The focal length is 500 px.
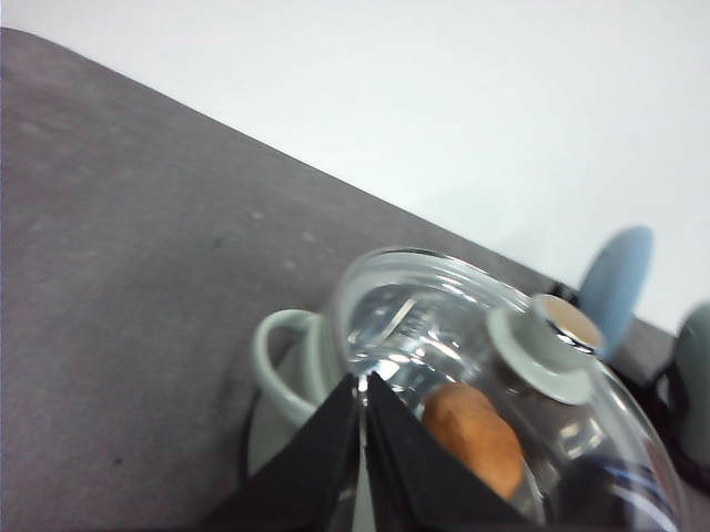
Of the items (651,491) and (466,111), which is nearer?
(651,491)

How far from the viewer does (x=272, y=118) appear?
741 mm

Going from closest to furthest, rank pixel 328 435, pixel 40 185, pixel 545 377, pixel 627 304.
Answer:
pixel 328 435 → pixel 545 377 → pixel 40 185 → pixel 627 304

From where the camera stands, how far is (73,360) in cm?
34.2

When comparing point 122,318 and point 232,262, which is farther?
point 232,262

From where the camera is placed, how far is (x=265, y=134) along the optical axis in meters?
0.76

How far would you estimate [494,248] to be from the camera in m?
0.89

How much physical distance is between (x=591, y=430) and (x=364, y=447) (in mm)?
319

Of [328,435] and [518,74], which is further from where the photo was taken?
[518,74]

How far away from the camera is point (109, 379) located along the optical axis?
0.34m

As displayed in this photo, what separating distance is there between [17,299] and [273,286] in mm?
214

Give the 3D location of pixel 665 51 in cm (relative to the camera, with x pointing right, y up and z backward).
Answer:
(41.8, 30.3, -71.5)

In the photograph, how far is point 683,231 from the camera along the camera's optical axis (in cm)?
88.6

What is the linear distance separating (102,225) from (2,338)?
0.15m

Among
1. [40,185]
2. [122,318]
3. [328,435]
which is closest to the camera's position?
[328,435]

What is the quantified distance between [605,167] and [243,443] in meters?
0.70

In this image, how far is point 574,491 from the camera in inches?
14.31

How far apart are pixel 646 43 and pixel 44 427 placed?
2.682 feet

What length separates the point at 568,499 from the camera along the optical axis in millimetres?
364

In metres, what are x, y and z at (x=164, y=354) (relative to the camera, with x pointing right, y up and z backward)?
(-0.154, -0.067, -0.382)

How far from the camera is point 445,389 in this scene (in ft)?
1.18

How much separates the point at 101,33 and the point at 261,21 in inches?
8.41

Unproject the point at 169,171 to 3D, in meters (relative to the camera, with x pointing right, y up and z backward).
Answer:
(-0.230, 0.108, -0.581)
